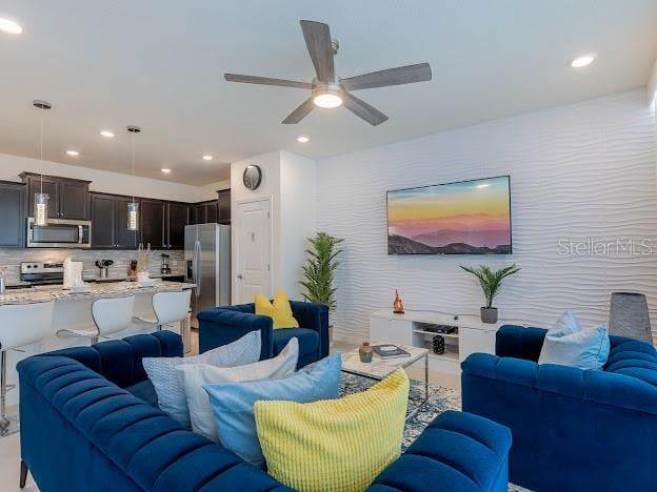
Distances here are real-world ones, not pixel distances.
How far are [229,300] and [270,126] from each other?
2.89 m

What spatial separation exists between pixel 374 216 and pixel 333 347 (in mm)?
1887

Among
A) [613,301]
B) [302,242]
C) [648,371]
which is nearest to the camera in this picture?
[648,371]

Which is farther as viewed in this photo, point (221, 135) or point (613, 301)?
point (221, 135)

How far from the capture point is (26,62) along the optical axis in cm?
264

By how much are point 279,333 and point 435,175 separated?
2633 millimetres

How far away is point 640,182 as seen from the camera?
3176mm

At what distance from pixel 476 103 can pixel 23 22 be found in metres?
3.54

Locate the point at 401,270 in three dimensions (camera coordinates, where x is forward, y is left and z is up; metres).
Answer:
(4.65, -0.95, -0.32)

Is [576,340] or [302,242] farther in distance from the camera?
[302,242]

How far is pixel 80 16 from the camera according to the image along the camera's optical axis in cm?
216

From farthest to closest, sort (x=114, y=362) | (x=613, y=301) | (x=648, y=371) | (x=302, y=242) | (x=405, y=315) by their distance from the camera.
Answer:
(x=302, y=242) → (x=405, y=315) → (x=613, y=301) → (x=114, y=362) → (x=648, y=371)

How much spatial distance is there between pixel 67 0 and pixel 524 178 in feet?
13.1

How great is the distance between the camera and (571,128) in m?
3.50

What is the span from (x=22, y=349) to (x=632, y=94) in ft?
18.8

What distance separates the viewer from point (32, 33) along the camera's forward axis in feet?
7.55

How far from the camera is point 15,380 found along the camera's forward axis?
9.86ft

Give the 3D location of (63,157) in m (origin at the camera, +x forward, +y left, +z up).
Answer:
(5.14, 3.79, 1.27)

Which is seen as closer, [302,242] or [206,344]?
[206,344]

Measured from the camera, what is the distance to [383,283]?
481cm

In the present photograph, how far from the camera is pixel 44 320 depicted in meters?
2.74

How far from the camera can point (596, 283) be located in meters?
3.38

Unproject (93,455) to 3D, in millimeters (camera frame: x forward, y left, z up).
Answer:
(1118, 733, -654)
